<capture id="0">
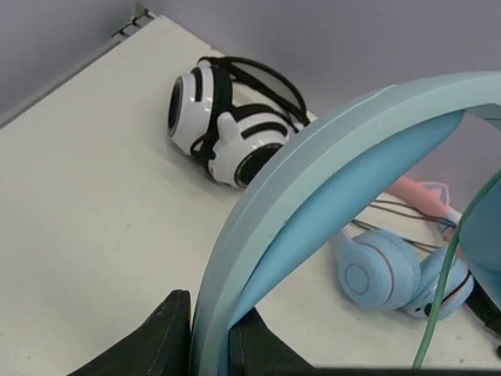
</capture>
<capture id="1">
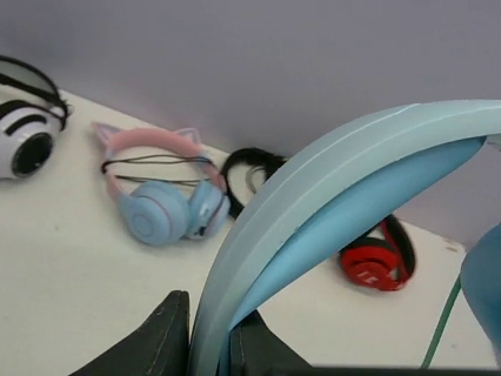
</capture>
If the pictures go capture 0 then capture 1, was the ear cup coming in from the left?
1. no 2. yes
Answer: 1.
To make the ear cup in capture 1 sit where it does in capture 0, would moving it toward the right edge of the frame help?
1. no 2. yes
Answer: 2.
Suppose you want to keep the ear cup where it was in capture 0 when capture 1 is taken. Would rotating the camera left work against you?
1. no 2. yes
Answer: 1.
